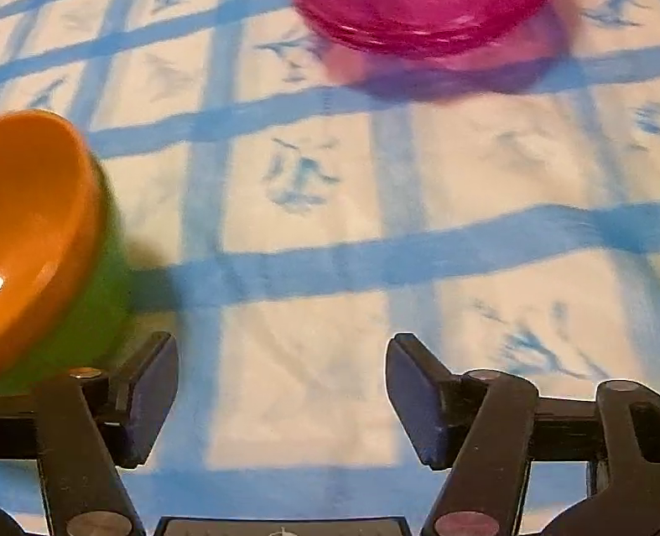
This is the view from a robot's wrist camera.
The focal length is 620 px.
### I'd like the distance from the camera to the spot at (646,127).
31.3 centimeters.

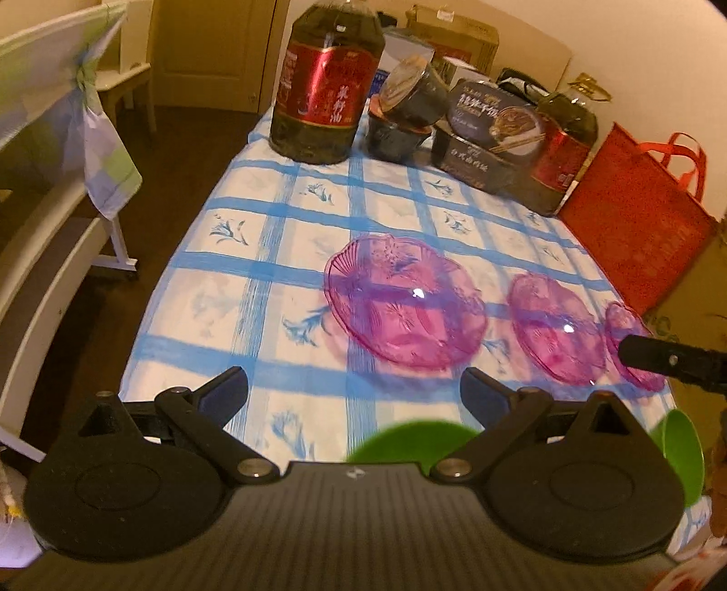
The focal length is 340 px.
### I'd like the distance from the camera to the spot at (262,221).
41.8 centimeters.

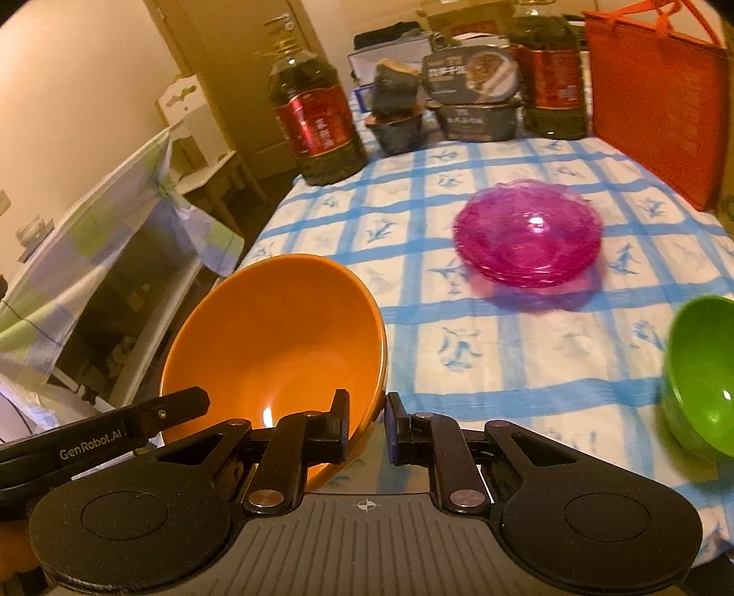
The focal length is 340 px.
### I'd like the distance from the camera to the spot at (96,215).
58.2 centimeters.

